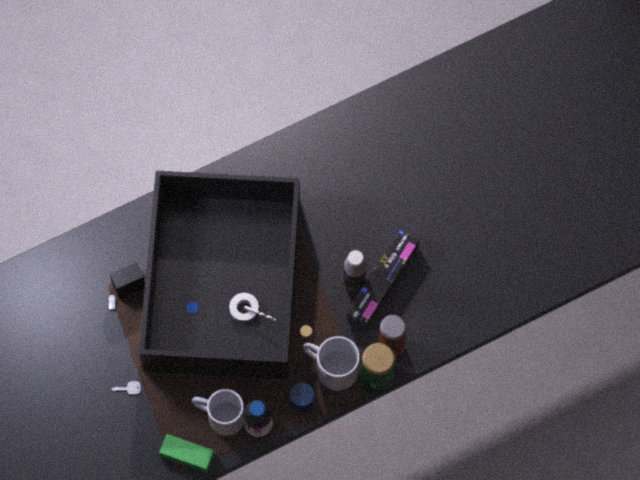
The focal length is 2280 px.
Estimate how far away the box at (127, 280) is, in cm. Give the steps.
Actual size ≈ 6.2 cm
Opposite edges: (114, 286), (142, 274)
Size in the image = √((142 − 114)² + (286 − 274)²) = 30 px
Distance from the camera = focal length × actual size ÷ size in the image = 2280 × 6.2 ÷ 30 = 471.2 cm
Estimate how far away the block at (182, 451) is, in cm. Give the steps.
Actual size ≈ 10.2 cm
Opposite edges: (163, 445), (210, 461)
Size in the image = √((210 − 163)² + (461 − 445)²) = 50 px
Distance from the camera = focal length × actual size ÷ size in the image = 2280 × 10.2 ÷ 50 = 465.1 cm
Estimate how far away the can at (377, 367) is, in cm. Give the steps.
Actual size ≈ 6.4 cm
Opposite edges: (362, 367), (394, 367)
Size in the image = 394 − 362 = 32 px
Distance from the camera = focal length × actual size ÷ size in the image = 2280 × 6.4 ÷ 32 = 456.0 cm
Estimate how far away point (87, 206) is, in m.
5.728
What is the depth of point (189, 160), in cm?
577.1
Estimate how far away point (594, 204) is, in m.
4.830
